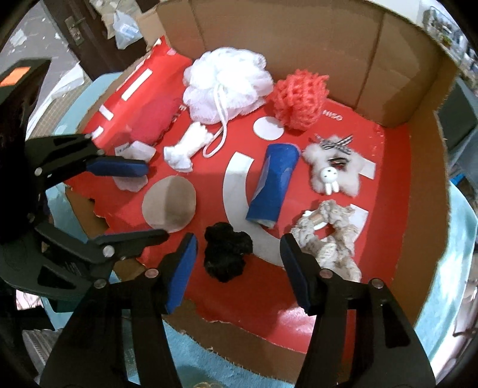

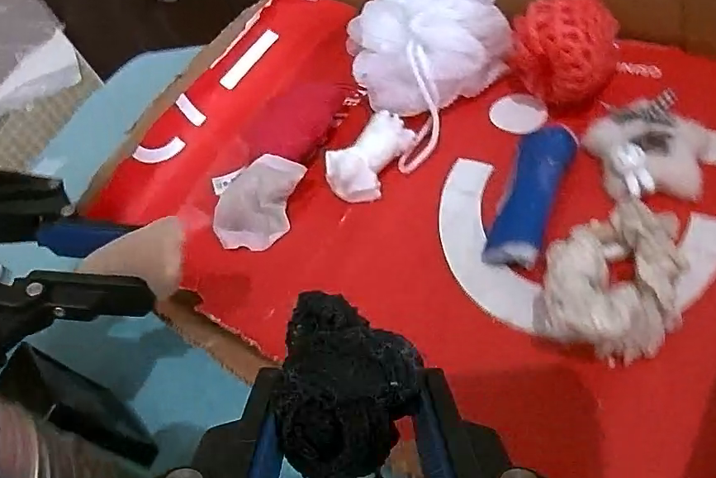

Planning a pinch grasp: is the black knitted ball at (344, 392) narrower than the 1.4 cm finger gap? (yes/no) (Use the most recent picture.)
No.
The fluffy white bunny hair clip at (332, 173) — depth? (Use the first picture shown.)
Maybe 13.5 cm.
